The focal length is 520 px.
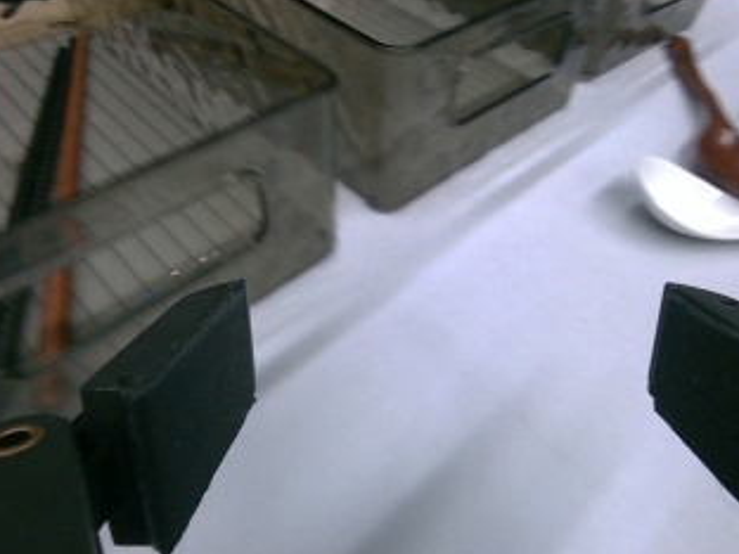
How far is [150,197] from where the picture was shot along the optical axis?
13.5cm

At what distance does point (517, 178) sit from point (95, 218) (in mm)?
187

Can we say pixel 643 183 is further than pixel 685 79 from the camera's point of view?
No

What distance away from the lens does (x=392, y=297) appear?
0.667ft

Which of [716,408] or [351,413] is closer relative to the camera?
[716,408]

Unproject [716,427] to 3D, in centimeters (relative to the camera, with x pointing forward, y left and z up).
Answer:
(7.7, -5.5, -2.4)

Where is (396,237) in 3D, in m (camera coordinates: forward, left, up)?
(0.223, -0.012, 0.017)

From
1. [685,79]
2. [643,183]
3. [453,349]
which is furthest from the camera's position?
[685,79]

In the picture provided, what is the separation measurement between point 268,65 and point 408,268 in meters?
0.09

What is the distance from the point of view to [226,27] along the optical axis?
0.641ft

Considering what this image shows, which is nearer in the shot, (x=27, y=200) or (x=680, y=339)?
(x=680, y=339)

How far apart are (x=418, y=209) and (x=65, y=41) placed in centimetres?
23.8

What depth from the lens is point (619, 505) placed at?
0.510ft

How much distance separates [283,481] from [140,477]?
0.10 meters

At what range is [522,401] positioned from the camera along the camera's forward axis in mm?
177

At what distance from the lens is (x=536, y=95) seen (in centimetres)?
25.6

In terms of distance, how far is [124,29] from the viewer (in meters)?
0.28

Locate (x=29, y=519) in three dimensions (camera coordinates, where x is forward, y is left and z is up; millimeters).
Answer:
(51, 32, -23)

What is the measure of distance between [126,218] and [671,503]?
0.18 metres

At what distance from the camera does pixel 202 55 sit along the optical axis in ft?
0.73

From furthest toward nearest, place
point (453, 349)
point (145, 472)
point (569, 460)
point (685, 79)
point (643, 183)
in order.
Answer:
point (685, 79) → point (643, 183) → point (453, 349) → point (569, 460) → point (145, 472)

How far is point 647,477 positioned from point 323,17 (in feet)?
0.63

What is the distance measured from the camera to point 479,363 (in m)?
0.19
